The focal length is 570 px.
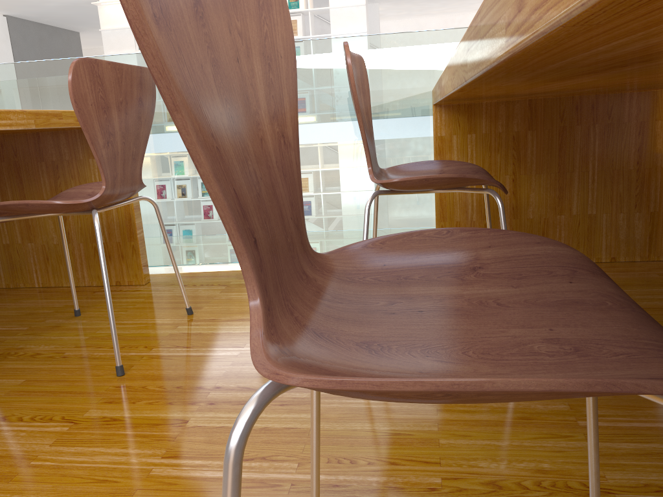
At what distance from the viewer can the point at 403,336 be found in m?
0.44

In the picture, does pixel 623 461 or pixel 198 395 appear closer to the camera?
pixel 623 461

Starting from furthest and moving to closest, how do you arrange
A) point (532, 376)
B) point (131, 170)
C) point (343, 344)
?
point (131, 170)
point (343, 344)
point (532, 376)

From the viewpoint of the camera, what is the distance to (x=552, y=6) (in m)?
0.19

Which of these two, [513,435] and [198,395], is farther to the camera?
[198,395]

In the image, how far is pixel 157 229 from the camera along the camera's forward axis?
2128 mm

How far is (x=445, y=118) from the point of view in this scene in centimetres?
191

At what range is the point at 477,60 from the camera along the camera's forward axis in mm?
442

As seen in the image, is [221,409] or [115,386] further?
[115,386]

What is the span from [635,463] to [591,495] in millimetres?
217

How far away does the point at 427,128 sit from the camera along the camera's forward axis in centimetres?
198

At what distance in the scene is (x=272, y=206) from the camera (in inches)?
18.5

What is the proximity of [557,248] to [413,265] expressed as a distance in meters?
0.15

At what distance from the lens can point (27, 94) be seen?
6.72 feet

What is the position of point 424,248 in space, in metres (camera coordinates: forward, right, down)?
(0.63, 0.10, 0.00)

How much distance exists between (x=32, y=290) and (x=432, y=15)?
412 inches

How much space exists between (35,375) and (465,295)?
1166 mm

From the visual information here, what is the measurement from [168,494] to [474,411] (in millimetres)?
540

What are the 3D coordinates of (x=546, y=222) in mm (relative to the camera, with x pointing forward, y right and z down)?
(1939, 725, -89)

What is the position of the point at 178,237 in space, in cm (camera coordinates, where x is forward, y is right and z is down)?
(213, -57, -4)

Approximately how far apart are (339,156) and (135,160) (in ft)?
2.57

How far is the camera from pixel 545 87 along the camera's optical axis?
807 mm

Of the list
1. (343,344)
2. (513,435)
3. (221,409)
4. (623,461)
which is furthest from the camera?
(221,409)
